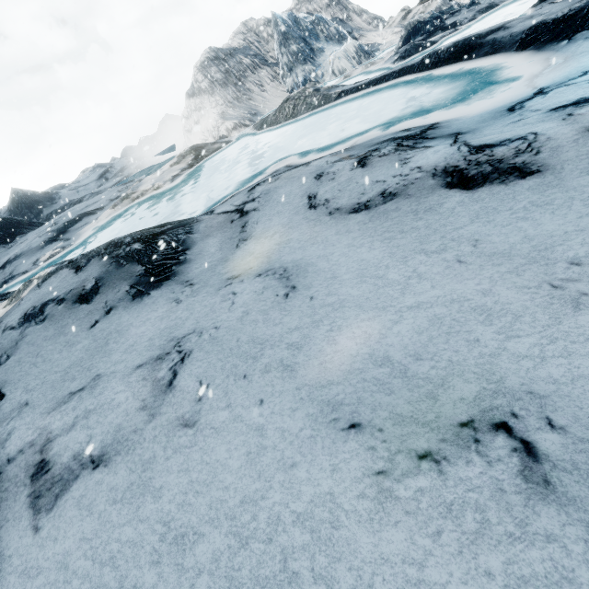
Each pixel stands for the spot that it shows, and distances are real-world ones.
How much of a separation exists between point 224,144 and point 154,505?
18621mm

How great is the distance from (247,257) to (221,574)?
12.4 ft

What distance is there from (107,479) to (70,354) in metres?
2.62

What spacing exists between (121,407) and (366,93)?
1361cm

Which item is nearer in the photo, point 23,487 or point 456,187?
point 23,487

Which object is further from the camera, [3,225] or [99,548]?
[3,225]

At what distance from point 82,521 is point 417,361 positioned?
2881 mm

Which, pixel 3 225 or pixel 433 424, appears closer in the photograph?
pixel 433 424

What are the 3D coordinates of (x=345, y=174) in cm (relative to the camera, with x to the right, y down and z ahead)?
(89, -210, 514)

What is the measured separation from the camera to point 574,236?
240 cm

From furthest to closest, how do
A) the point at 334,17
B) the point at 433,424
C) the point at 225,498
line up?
the point at 334,17 > the point at 225,498 > the point at 433,424

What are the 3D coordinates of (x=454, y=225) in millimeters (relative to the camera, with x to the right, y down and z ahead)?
(1709, -744, 3152)

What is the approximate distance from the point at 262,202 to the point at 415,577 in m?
6.01

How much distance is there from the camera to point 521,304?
2.21 meters

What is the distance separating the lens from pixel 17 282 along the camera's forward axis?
12.7 meters

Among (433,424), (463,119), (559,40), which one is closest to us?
(433,424)

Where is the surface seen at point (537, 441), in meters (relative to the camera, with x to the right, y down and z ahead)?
(1.30, 0.78, 1.57)

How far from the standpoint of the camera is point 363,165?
16.4ft

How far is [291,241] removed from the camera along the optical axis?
4484 mm

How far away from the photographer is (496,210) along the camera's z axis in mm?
3012

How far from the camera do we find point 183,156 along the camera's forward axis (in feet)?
56.9

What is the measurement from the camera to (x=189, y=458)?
7.61ft

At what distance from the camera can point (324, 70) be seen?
21.2 meters
